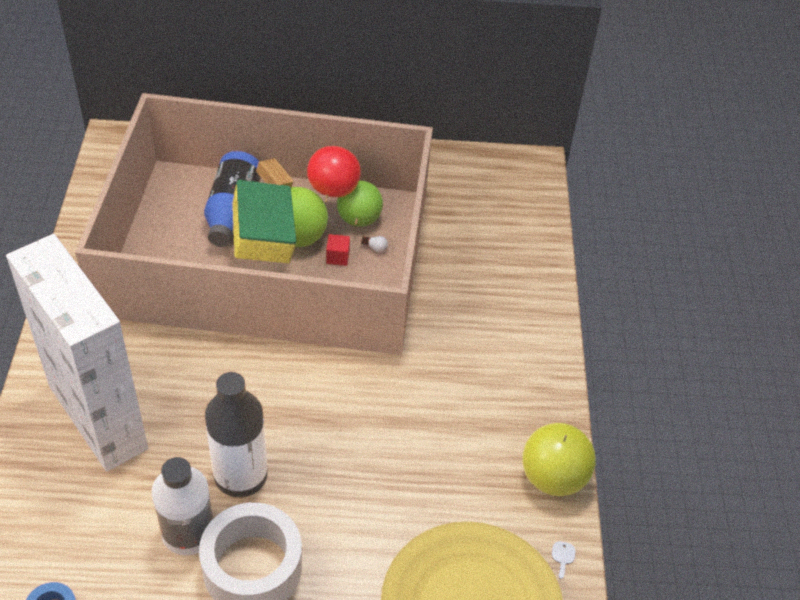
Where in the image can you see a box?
[80, 350]

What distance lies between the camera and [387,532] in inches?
48.69

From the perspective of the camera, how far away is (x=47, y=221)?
2551 millimetres

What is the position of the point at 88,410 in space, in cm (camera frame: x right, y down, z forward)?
(-33.0, 11.7, 117.4)

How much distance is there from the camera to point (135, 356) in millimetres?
1376

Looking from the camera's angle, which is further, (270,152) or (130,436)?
(270,152)

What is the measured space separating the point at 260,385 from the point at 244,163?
1.108ft

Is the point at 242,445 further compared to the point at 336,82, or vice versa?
the point at 336,82

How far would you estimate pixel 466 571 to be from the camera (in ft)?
3.959

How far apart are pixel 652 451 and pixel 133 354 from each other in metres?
1.219

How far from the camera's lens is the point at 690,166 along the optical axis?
9.136ft

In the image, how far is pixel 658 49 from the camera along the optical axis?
3091 mm

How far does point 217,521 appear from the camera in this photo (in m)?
1.181

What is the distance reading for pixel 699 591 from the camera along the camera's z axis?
2.036 m

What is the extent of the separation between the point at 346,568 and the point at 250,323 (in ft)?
1.128

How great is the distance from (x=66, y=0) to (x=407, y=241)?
0.564 metres

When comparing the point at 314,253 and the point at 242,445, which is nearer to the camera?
the point at 242,445

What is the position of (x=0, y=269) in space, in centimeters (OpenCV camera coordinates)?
(-88.5, -6.8, 245.1)
